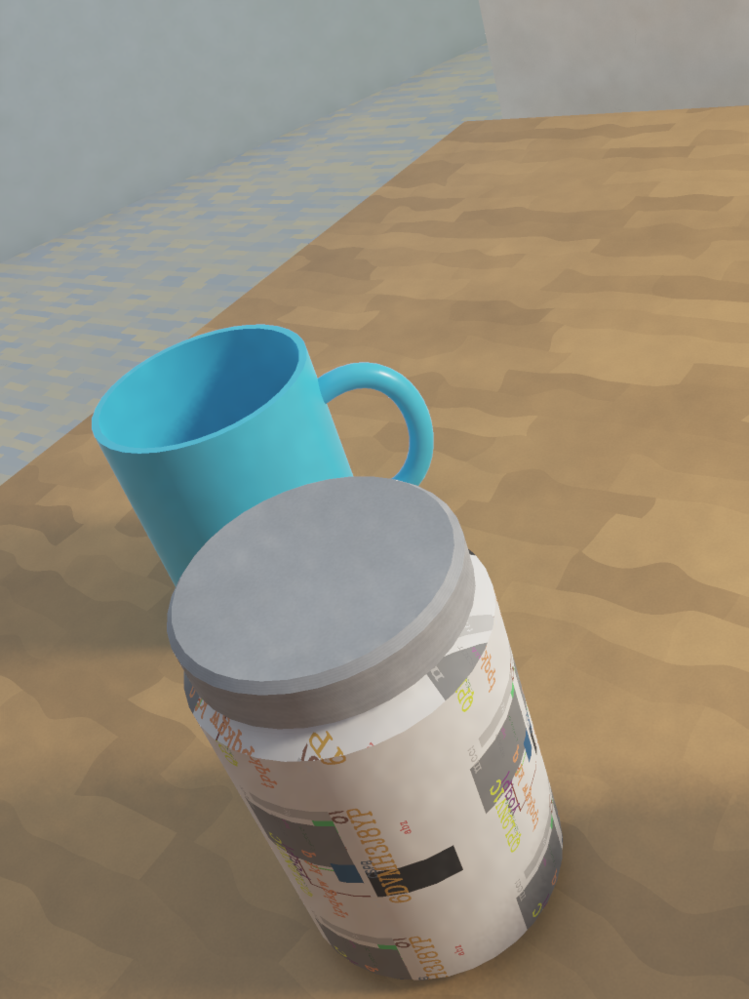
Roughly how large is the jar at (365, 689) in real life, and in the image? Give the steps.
Real span ≈ 13.4 cm
Opposite edges: (262, 503), (509, 946)
Apparent span = √((509 − 262)² + (946 − 503)²) = 507 px
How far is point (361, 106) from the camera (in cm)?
371.3
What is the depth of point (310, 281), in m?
0.670
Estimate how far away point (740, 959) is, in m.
0.258
